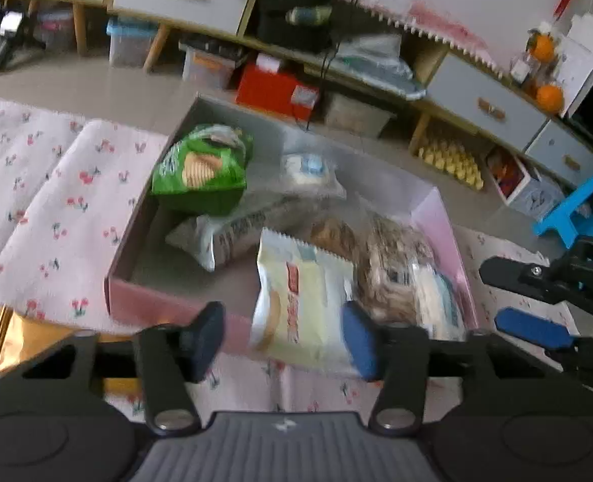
How far does the red box at (x=277, y=92) lie from the point of view of this shot (cm)? No need to be exact. Just the number.
=> 100
Say whether the shallow pink box at (x=166, y=303) is located less than 10cm from the camera that shot this. Return a boolean.
=> False
What's the camera depth reading for the spot at (x=179, y=153) (cm)? No need to be exact. Just the number.
=> 22
dist the grey packet at (x=226, y=237) to the gold foil packet at (x=15, y=339) (cm)? No need to be exact. Just the number.
=> 15
Depth estimate for the gold foil packet at (x=15, y=339), please. (Unit: cm) No need to be exact. Just the number.
=> 16
What's the camera depth reading for the grey packet at (x=226, y=237) (cm)? No need to be exact. Just the number.
=> 24
Find the depth of the spot at (x=235, y=34). (Unit: cm) No need to be exact. Just the number.
=> 87
